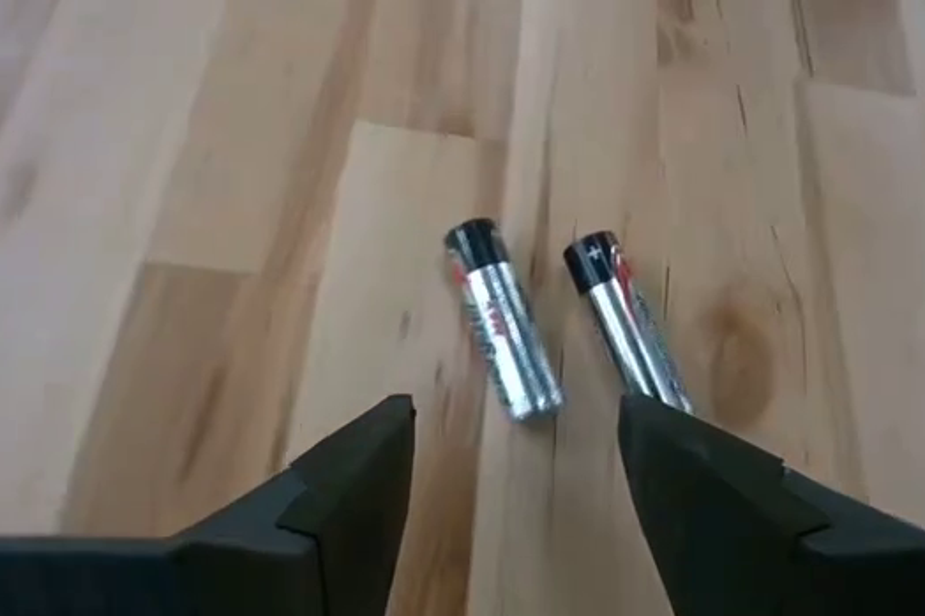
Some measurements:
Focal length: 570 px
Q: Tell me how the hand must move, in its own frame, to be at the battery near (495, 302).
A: Left by 0.5 centimeters / up by 1.4 centimeters / forward by 3.1 centimeters
